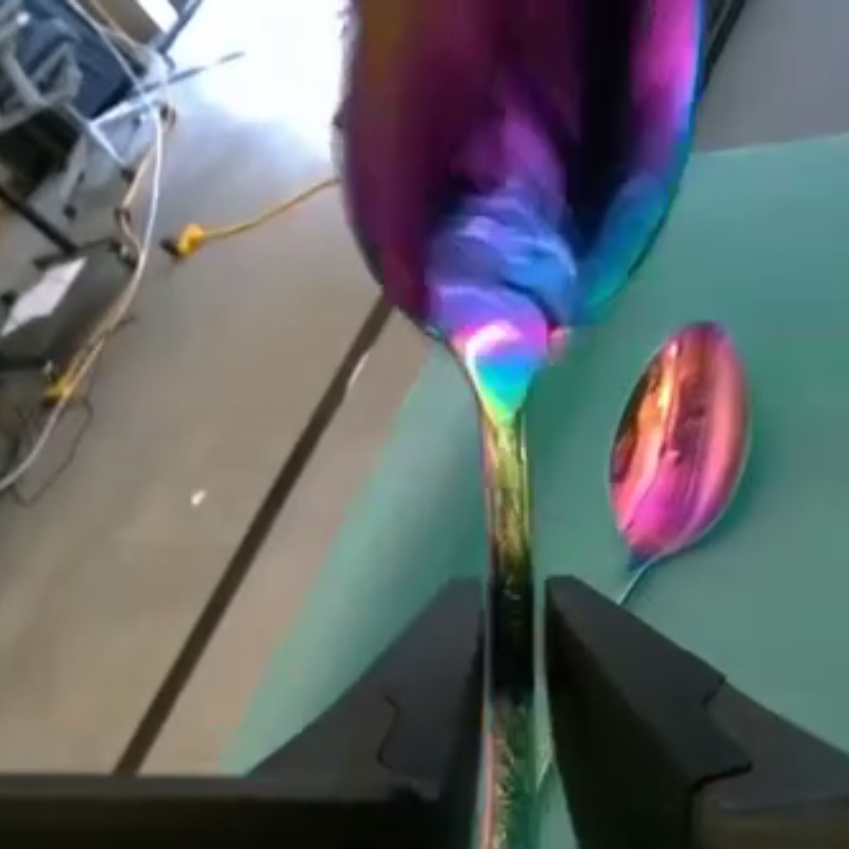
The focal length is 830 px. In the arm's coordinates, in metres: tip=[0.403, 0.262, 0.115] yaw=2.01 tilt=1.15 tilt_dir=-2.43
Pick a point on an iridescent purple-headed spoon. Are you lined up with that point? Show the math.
Iridescent purple-headed spoon: at (682, 441)
Spot straight below the gripper: (753, 840)
Offset right in the image ≈ 0.013 m, ignoring height (the point only appears left of the landing spot because of the viewpoint)
Offset up in the image ≈ 0.093 m
Image right, in the arm's axes = (cos(yaw), sin(yaw)) = (cos(2.01), sin(2.01)) = (-0.425, 0.905)
Image up, in the arm's axes = (-sin(yaw), cos(yaw)) = (-0.905, -0.425)
Move = offset right × image right + offset up × image up = 0.013 × (-0.425, 0.905) + 0.093 × (-0.905, -0.425) = (-0.090, -0.028) m
Target = tip + move = (0.403, 0.262) + (-0.090, -0.028) = (0.313, 0.234) m
Distance to move = √((-0.090)² + (-0.028)²) = 0.094 m
Lined up (within 0.02 m)? 0.094 ≥ 0.02, so no
